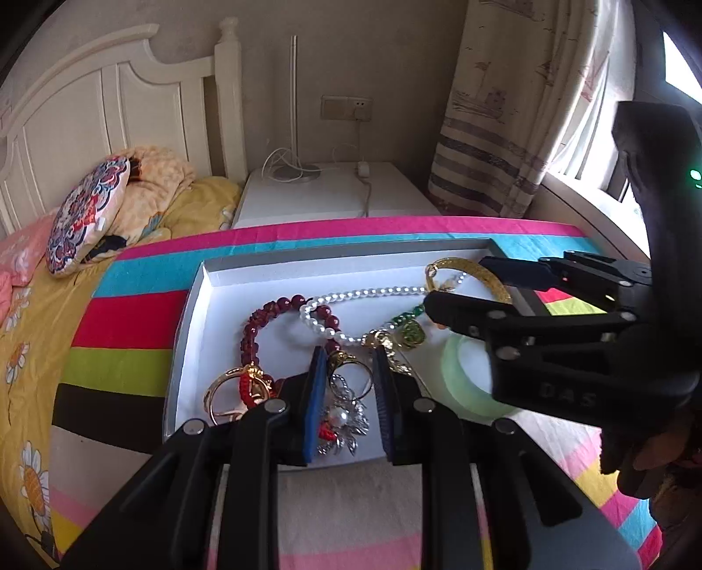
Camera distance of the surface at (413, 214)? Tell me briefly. The surface at (413, 214) sits about 637 millimeters away.
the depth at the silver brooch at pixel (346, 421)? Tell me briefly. Roughly 145 millimeters.
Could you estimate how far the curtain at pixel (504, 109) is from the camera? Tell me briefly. I'd say 518 millimeters.
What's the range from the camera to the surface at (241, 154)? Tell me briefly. Roughly 760 millimeters from the viewpoint.
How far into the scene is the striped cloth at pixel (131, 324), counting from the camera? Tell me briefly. That's 193 millimeters.
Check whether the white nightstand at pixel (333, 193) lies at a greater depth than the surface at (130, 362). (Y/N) Y
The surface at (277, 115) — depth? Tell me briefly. Approximately 734 millimeters.
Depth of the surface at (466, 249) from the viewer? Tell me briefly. It's about 263 millimeters away.
